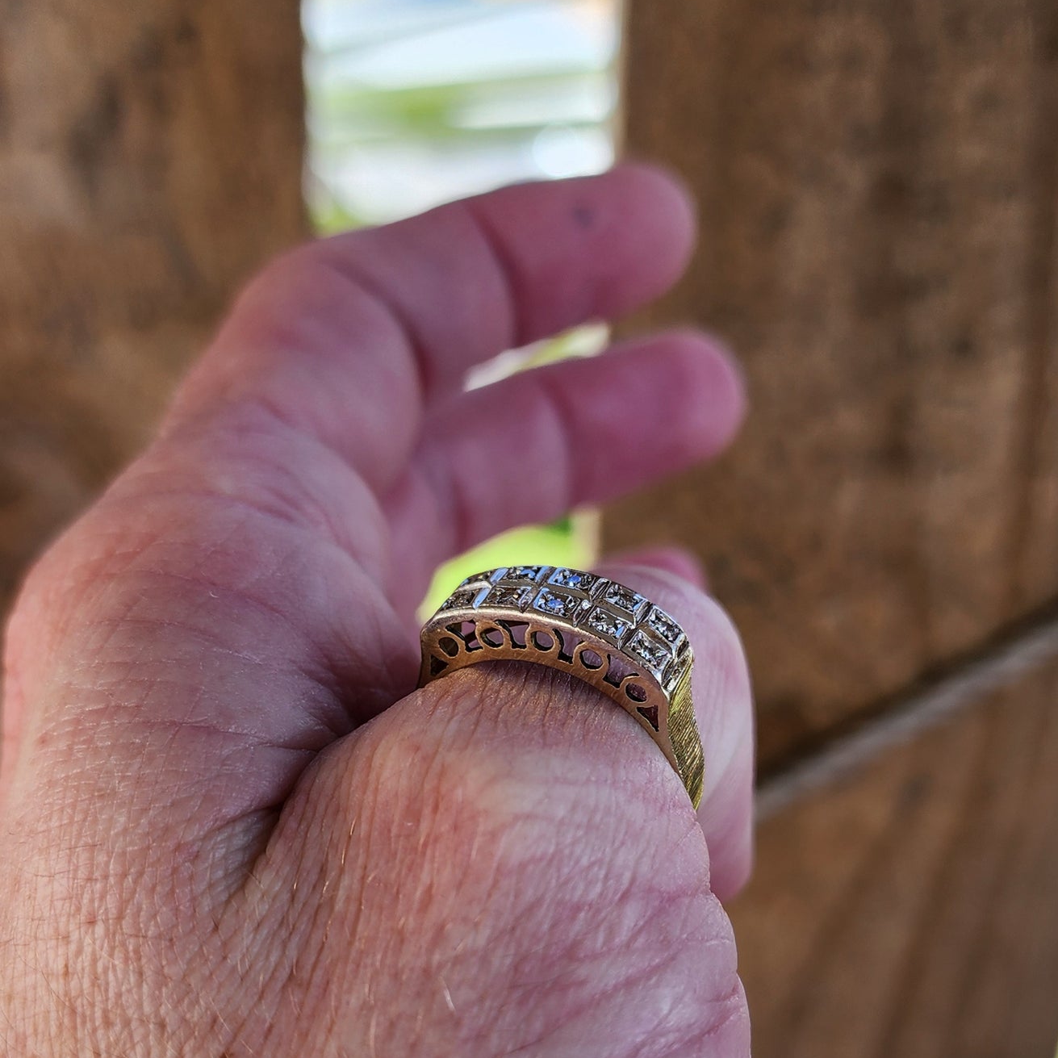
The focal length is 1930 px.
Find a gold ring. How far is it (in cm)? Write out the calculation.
Position in the image: (578, 646)
Edge pixels: (450, 594), (690, 698)
Span in pixels = sqrt((690 - 450)**2 + (698 - 594)**2) = 262 px
True span ~ 2.0 cm
Depth = focal length * true span / span in pixels = 1930 * 2.0 / 262 = 14.7 cm
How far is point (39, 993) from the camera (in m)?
0.147
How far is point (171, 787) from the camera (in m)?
0.148
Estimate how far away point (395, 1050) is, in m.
0.138
